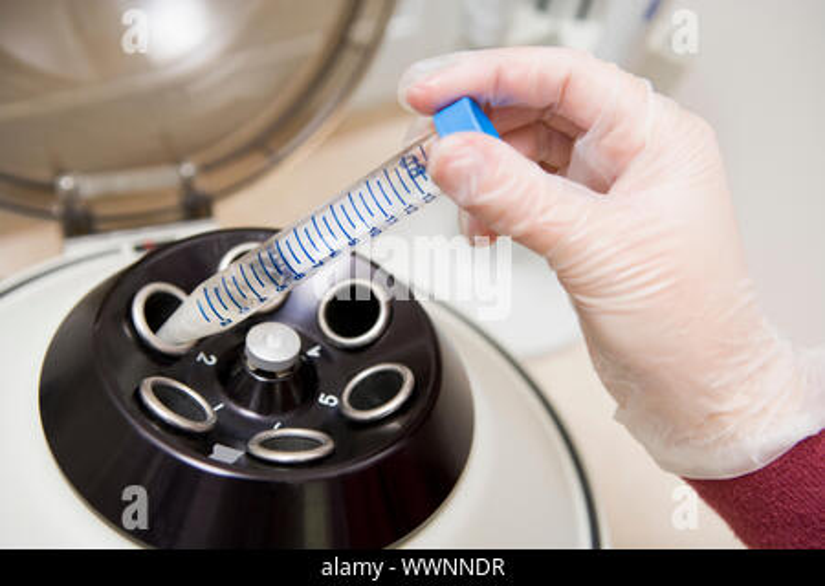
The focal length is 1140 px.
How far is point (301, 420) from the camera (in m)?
0.37
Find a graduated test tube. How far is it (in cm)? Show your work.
Pixel: (319, 233)
Endpoints: (162, 339), (488, 119)
Apparent span = √((488 − 162)² + (339 − 119)²) = 393 px
Real span ≈ 12.5 cm
Distance = focal length × real span / apparent span = 1140 × 12.5 / 393 = 36.3 cm
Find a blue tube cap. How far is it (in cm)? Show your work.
Pixel: (462, 119)
Endpoints: (433, 116), (492, 123)
Apparent span = √((492 − 433)² + (123 − 116)²) = 59 px
Real span ≈ 1.7 cm
Distance = focal length × real span / apparent span = 1140 × 1.7 / 59 = 32.8 cm
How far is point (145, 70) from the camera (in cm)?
47.5
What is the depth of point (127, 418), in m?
0.34
